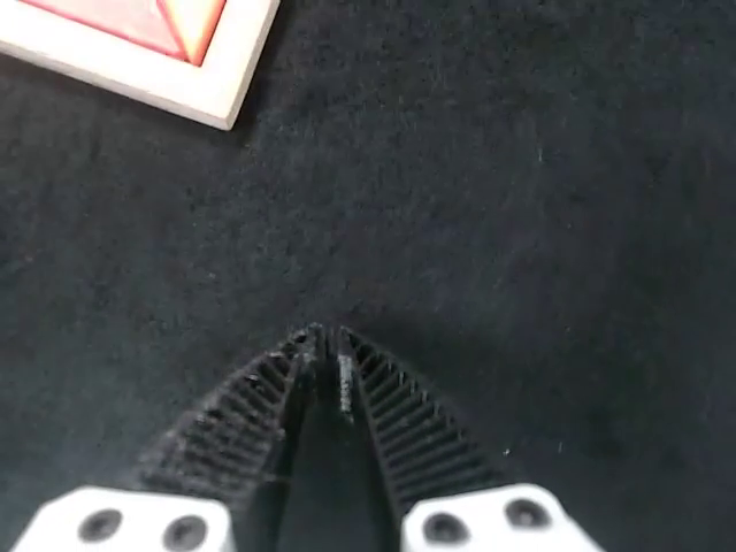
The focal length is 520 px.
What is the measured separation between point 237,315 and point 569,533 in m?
0.090

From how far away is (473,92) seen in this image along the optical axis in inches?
5.79

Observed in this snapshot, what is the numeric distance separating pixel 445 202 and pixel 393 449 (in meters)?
0.074

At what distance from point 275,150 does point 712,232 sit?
0.418ft

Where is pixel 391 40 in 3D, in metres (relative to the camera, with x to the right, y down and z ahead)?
(0.008, -0.063, 0.145)

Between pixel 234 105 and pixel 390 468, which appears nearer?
pixel 390 468

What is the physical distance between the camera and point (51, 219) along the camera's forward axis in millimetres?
131

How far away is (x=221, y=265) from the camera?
13.5 cm

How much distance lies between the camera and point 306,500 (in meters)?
0.133

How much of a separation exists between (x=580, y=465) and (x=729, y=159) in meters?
0.100

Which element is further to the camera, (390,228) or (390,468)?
(390,228)

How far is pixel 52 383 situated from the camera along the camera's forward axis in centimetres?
12.8

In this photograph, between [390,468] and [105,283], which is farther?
[105,283]

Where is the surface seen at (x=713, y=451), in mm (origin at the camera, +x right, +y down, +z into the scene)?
(99, 52, 147)

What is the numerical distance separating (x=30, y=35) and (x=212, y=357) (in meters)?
0.091

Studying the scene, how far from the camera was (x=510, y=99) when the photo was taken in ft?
0.487

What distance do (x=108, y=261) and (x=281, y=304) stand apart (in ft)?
0.145

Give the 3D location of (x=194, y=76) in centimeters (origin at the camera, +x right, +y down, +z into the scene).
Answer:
(-4.2, -4.8, 13.2)

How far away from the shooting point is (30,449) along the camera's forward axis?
0.126 metres

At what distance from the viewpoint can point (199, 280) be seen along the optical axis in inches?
5.28

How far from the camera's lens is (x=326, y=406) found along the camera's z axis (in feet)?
0.435
